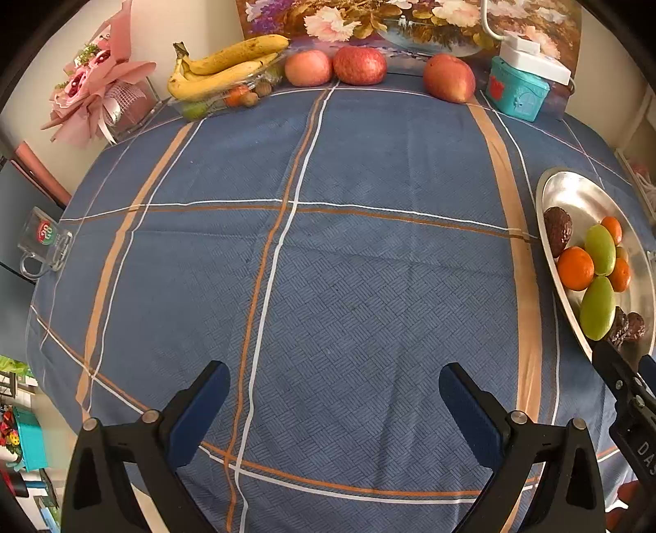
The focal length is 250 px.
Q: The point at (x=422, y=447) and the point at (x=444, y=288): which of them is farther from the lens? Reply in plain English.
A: My answer is the point at (x=444, y=288).
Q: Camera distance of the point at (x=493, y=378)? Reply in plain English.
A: Close to 141 mm.
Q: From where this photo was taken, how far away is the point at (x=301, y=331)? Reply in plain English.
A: It's about 170 mm away.
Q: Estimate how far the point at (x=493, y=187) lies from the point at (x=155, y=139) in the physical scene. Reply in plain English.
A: I'd say 518 mm.
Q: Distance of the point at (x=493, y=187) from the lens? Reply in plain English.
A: About 192 mm.
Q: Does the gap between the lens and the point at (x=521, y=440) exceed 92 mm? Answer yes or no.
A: No.
